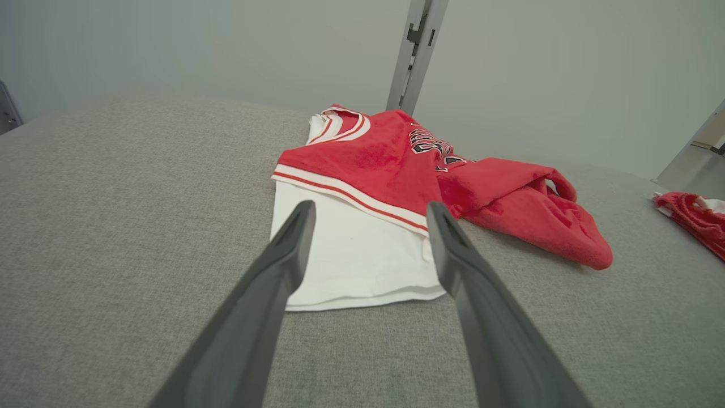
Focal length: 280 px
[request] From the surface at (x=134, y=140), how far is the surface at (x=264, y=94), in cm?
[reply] About 46.1 centimetres
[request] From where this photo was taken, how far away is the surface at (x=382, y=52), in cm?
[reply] About 65.2 centimetres
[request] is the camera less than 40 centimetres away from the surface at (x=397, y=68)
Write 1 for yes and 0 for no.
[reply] 0
